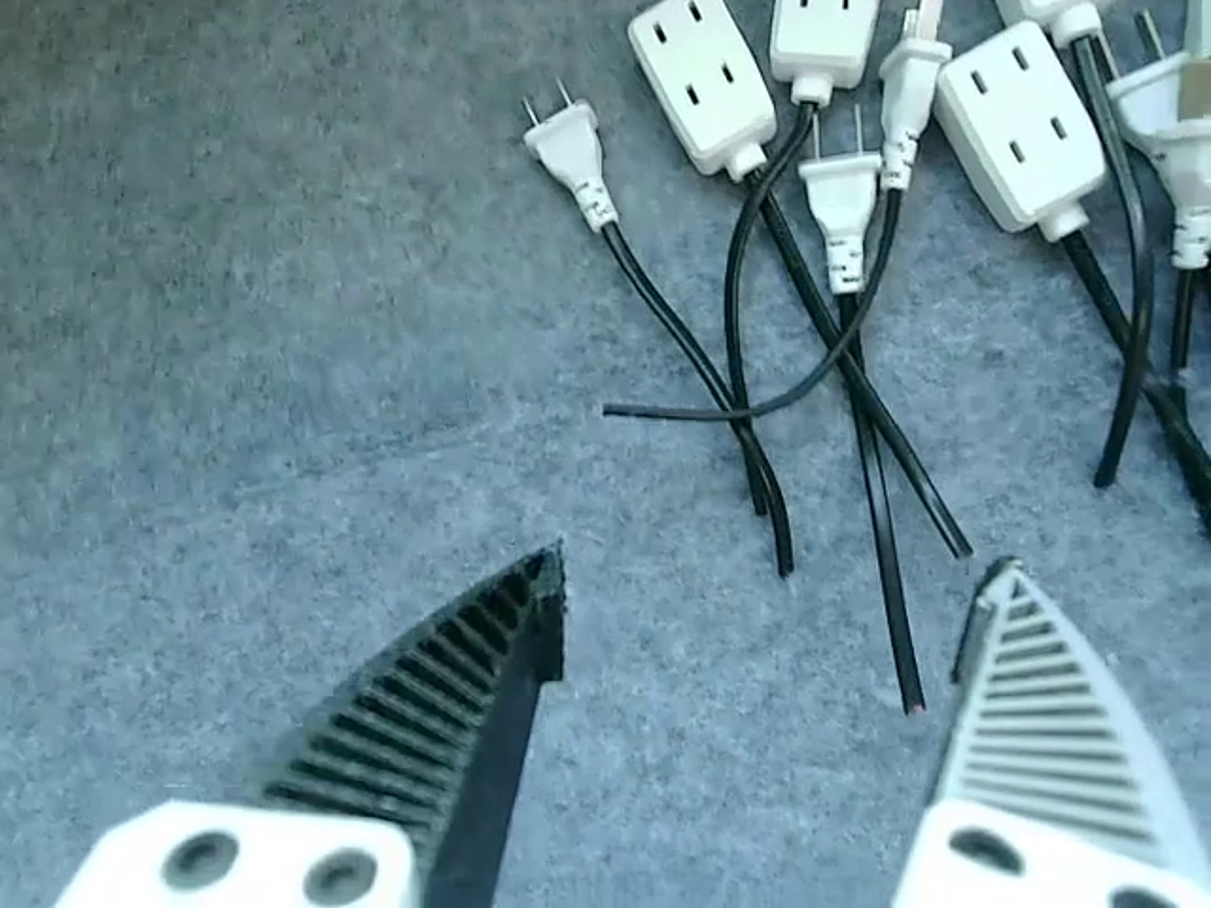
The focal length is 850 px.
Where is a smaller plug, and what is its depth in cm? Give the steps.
Pixel: (842, 180)
Edges: (813, 211), (877, 194)
Span in pixels = √((877 − 813)² + (211 − 194)²) = 66 px
Physical span ≈ 1.9 cm
Depth = focal length × physical span ÷ span in pixels = 850 × 1.9 ÷ 66 = 24.5 cm
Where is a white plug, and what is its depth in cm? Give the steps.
Pixel: (695, 57)
Edges: (664, 109), (755, 63)
Span in pixels = √((755 − 664)² + (109 − 63)²) = 102 px
Physical span ≈ 3.1 cm
Depth = focal length × physical span ÷ span in pixels = 850 × 3.1 ÷ 102 = 25.8 cm
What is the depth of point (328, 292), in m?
0.312
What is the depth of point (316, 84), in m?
0.315
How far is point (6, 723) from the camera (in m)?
0.344
